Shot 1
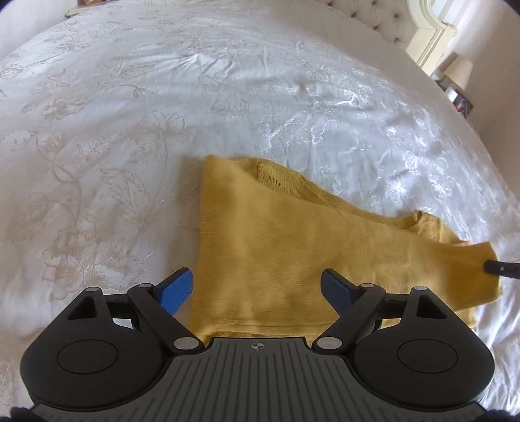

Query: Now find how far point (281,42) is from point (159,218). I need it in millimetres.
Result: 592 millimetres
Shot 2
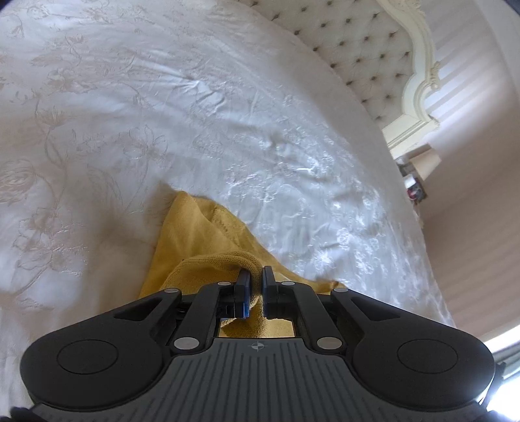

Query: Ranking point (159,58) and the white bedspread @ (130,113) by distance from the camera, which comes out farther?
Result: Point (159,58)
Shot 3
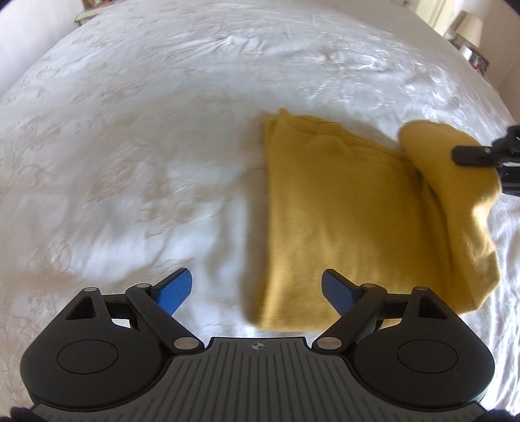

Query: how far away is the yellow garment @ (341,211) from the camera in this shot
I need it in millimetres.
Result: 231 millimetres
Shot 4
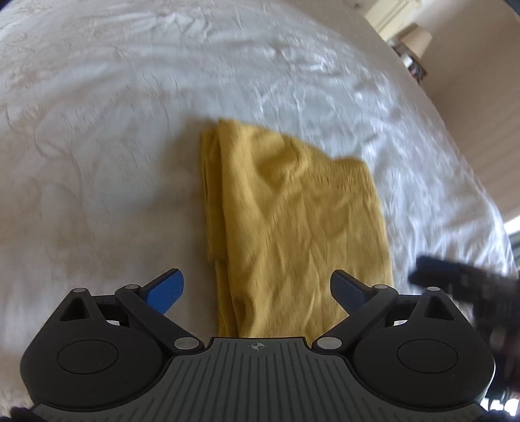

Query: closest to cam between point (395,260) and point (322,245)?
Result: Point (322,245)
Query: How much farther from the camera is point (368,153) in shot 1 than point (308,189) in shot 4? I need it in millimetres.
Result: 98 millimetres
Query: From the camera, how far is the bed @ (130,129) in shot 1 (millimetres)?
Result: 222 millimetres
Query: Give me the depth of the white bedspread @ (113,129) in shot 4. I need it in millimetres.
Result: 167 millimetres
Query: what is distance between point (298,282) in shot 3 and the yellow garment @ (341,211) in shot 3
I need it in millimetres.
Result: 86 millimetres
